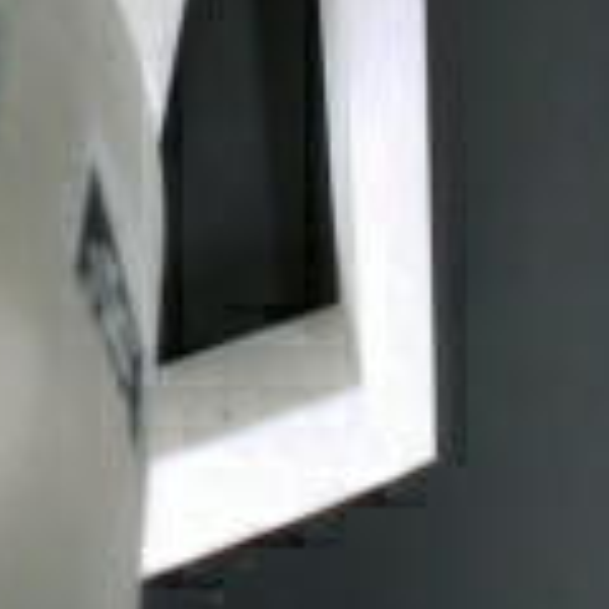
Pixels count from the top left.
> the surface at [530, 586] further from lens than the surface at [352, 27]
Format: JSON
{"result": true}
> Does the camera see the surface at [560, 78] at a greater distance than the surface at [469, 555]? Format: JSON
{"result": false}
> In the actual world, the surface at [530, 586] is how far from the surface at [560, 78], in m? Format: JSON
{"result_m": 0.105}
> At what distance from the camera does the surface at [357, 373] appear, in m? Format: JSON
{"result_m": 0.224}
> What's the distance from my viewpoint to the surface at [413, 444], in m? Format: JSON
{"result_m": 0.229}
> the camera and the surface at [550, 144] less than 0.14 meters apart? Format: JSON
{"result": false}
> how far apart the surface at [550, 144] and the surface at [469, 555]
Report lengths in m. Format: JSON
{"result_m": 0.085}
